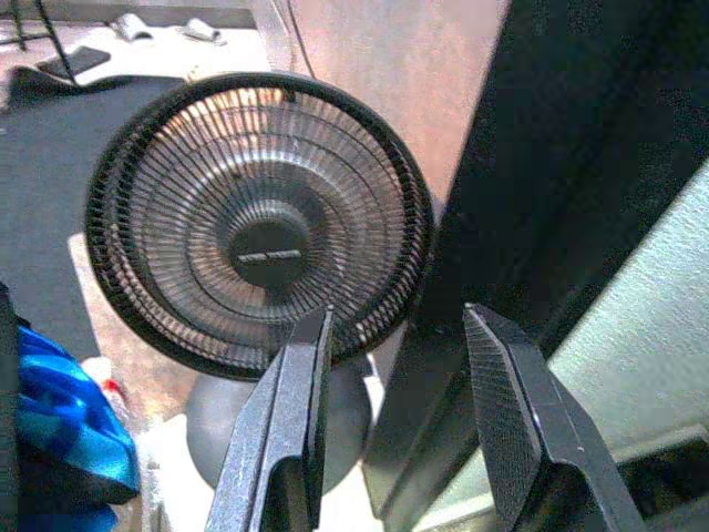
Q1. The spot at pixel column 334, row 215 from the fan @ column 261, row 222, distance?
[1] 0.074 m [2] 0.129 m
A1. 1

Q2. How far apart, point to point, are the spot at pixel column 168, row 184 and the spot at pixel column 550, row 415?
[1] 0.169 m [2] 0.428 m [3] 0.269 m
A2. 2

Q3. Give the depth of the spot at pixel column 283, row 295 relative to the camera.
[1] 1.028 m [2] 0.501 m [3] 0.350 m [4] 0.718 m
A3. 2

Q4. Distance of the spot at pixel column 555, row 436 relative to the spot at pixel column 298, row 309?
[1] 0.215 m [2] 0.459 m [3] 0.101 m [4] 0.979 m
A4. 2

